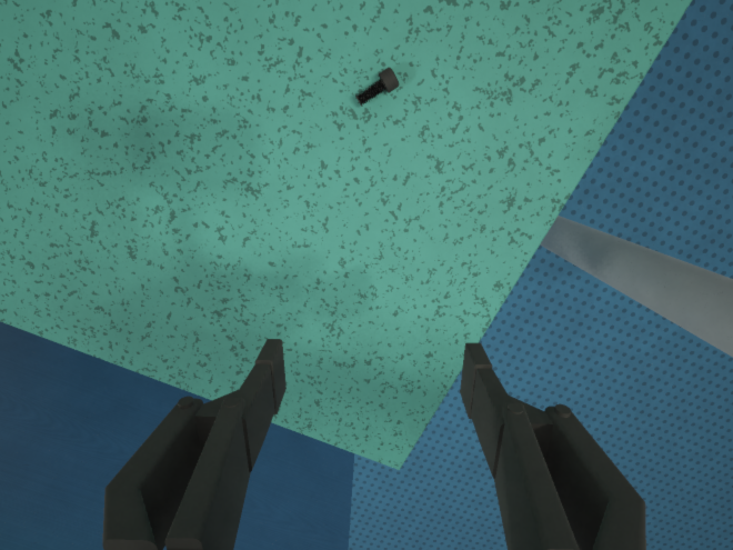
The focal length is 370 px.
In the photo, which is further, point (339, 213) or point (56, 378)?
point (56, 378)

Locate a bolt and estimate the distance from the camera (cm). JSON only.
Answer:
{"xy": [379, 86], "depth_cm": 28.3}

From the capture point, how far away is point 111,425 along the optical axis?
0.507 metres

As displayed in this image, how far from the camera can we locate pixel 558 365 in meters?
1.394

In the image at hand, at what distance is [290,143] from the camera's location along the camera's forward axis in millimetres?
307

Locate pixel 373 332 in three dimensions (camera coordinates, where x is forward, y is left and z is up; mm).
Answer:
(361, -7, -56)

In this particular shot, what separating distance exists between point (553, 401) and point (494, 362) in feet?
0.981

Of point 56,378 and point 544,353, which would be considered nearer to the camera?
point 56,378

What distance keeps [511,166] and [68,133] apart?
367 millimetres

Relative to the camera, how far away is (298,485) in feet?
1.793

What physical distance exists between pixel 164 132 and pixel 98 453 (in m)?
0.412

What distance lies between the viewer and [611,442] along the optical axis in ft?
4.930

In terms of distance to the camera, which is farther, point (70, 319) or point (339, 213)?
point (70, 319)

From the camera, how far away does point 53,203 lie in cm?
32.8

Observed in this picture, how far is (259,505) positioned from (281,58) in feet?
1.711

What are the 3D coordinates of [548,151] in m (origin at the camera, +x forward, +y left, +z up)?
(0.305, -0.149, 0.101)

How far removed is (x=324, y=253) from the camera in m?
0.337

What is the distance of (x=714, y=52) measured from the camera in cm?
106.0
